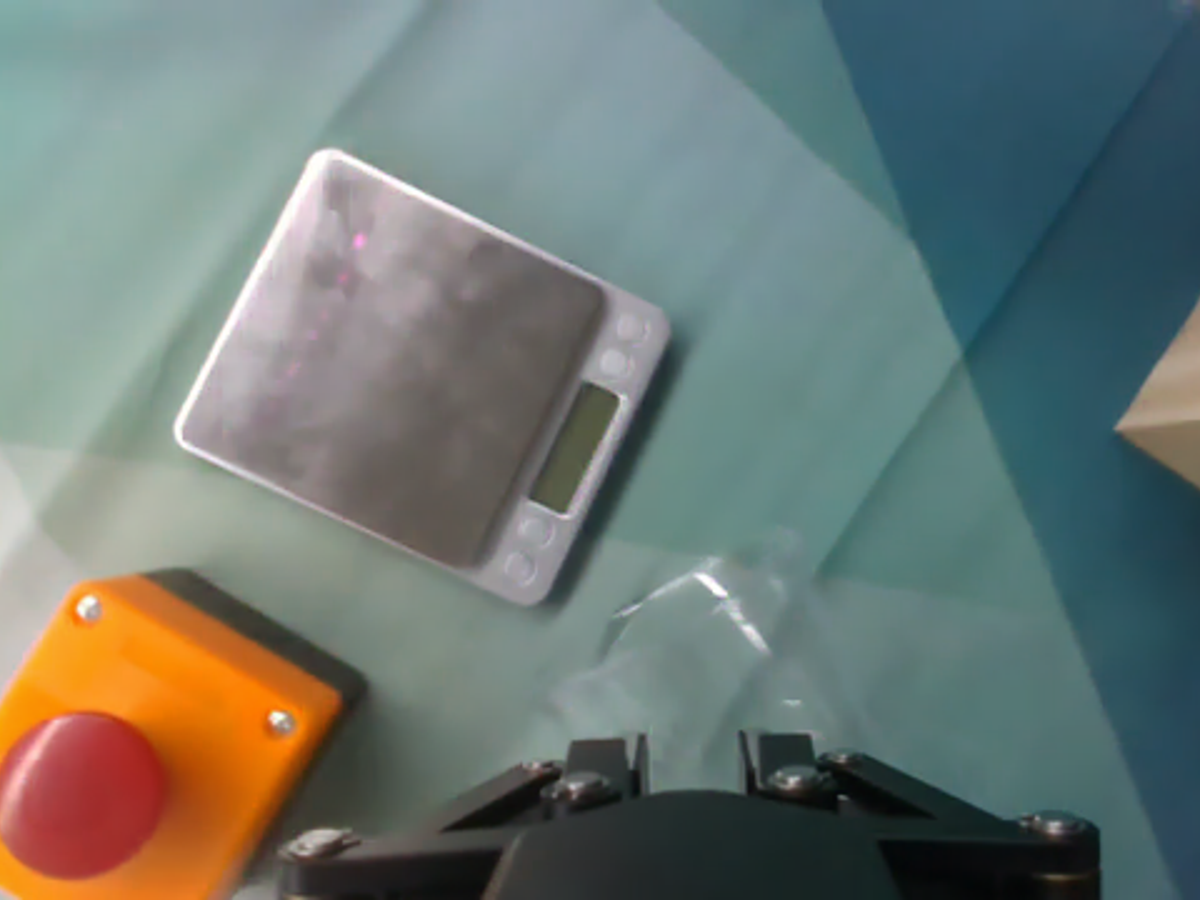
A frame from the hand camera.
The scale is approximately 12 centimeters in width.
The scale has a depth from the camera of 35 centimeters.
